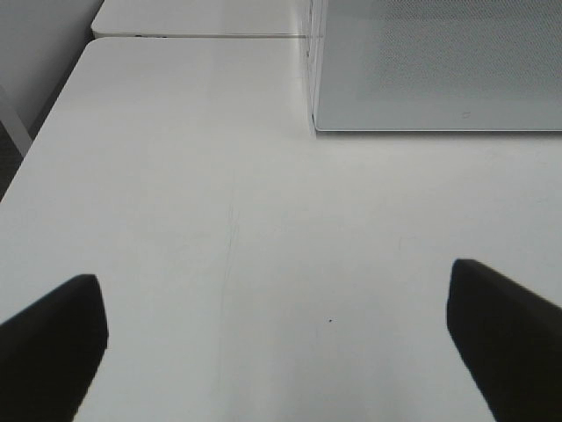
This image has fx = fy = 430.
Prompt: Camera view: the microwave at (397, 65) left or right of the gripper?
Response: Right.

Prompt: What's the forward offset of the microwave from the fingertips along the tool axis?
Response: 366mm.

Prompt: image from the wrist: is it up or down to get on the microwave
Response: Up.

